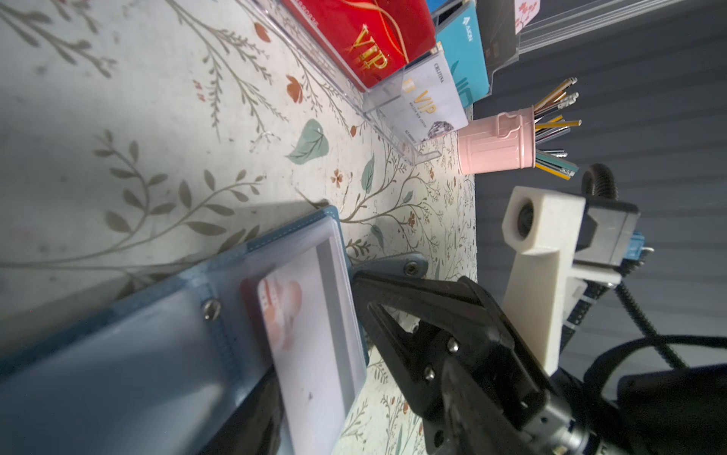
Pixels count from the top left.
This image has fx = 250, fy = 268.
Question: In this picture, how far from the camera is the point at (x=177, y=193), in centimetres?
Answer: Somewhere near 8.4 centimetres.

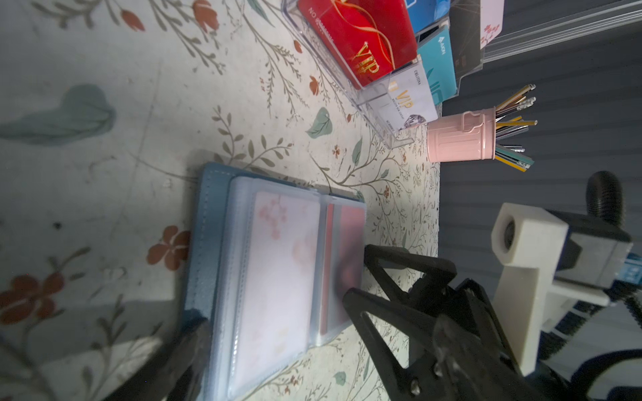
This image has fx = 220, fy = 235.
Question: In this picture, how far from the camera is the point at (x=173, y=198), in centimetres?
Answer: Somewhere near 8.9 centimetres.

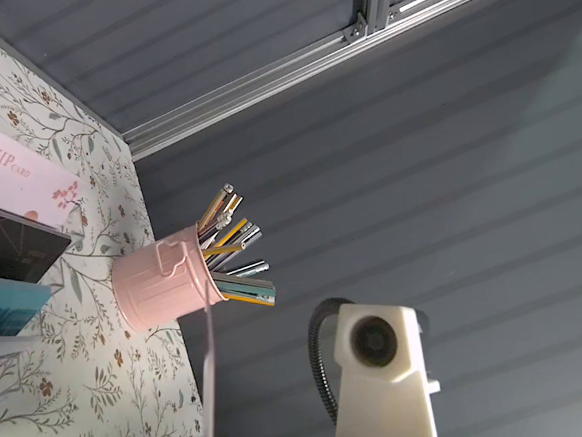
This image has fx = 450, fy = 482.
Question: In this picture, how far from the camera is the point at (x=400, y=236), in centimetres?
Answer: Somewhere near 72.8 centimetres.

